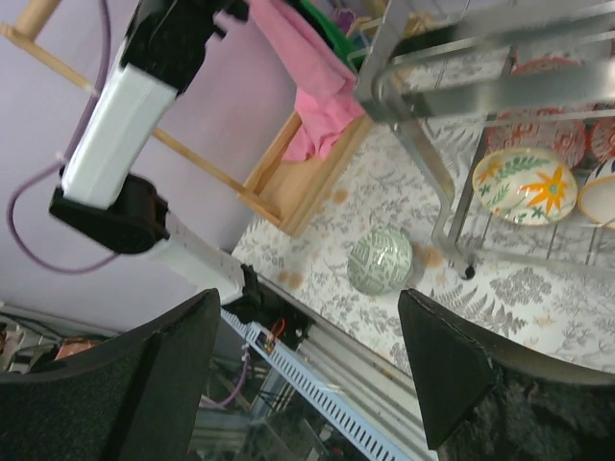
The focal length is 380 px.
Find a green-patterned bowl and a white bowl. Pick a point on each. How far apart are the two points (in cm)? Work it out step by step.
Green-patterned bowl: pixel (379, 268), depth ~ 65.4 cm
White bowl: pixel (597, 196), depth ~ 40.9 cm
Offset across the image ~ 22.1 cm
Depth offset = 65.4 - 40.9 = 24.5 cm
Distance = sqrt(offset across the image**2 + depth offset**2) = sqrt(22.1**2 + 24.5**2) = 33.0 cm
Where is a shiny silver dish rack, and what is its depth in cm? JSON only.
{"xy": [466, 234], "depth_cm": 59.5}
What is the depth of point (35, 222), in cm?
72.4
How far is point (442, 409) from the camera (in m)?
0.073
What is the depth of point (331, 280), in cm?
72.7
